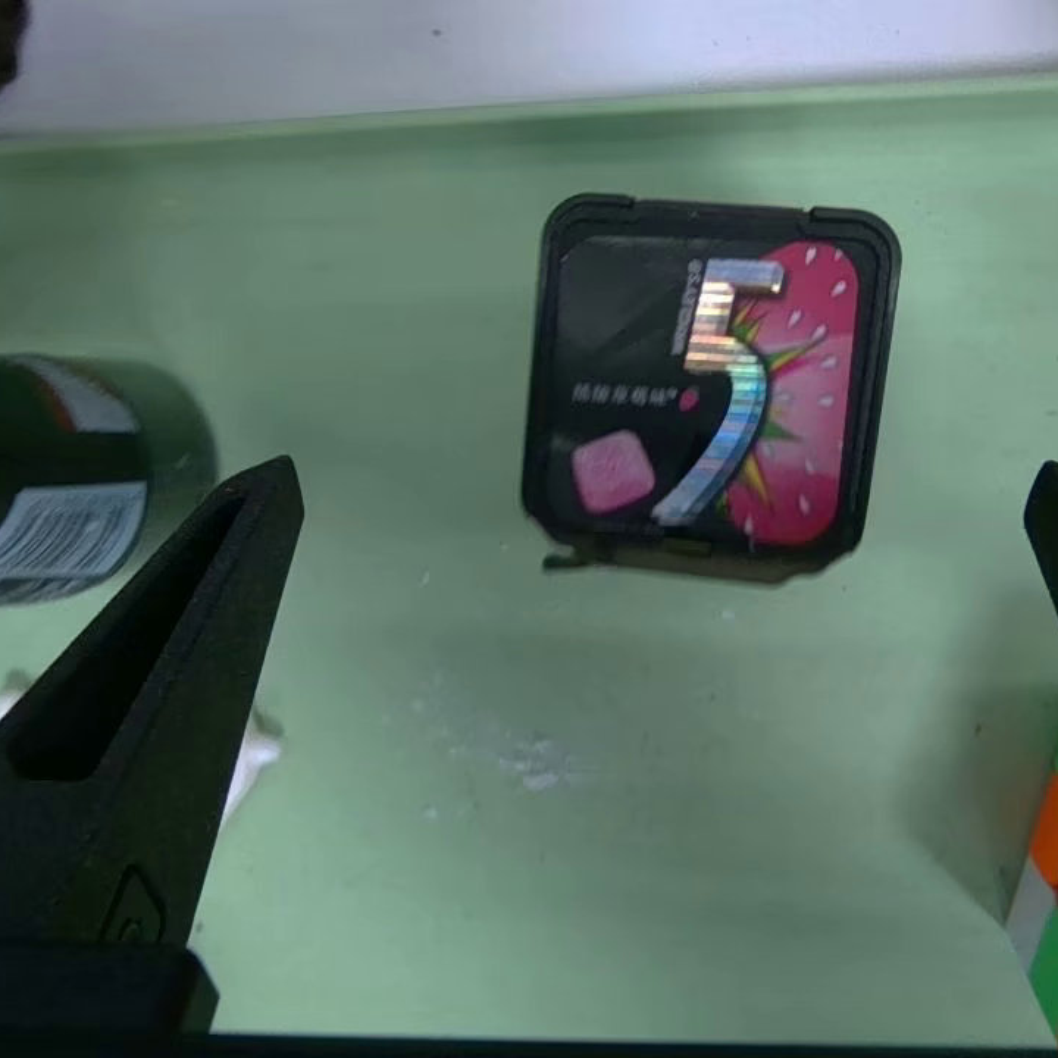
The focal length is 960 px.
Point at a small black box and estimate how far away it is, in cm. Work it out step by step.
Position in the image: (710, 382)
Edge pixels: (695, 575), (722, 205)
Apparent size = sqrt((722 - 695)^2 + (575 - 205)^2) = 371 px
True size: about 4.3 cm
Depth = focal length * true size / apparent size = 960 * 4.3 / 371 = 11.1 cm
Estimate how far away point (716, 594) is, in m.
0.195
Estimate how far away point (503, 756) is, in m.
0.209
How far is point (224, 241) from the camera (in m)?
0.204
